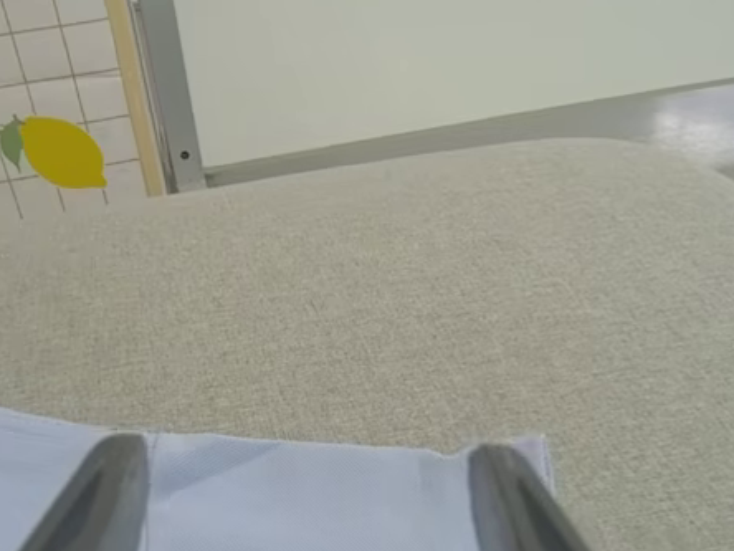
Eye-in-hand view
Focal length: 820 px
Depth-wise, of pixel column 586, row 214 and pixel column 723, row 510, the nearer is pixel column 723, row 510.
The depth of pixel column 514, row 361 is 30.6 cm.
distance from pixel column 142, row 158 to pixel column 514, row 361 is roughly 71.4 cm
The camera sees pixel column 633, row 427 at a depth of 27.9 cm.
From where the picture was taken, pixel column 599, row 88 is about 126.3 cm away.
The picture puts pixel column 592, row 510 at a depth of 24.6 cm.
The distance from the camera to pixel column 142, row 158 comes out to 92.9 cm.
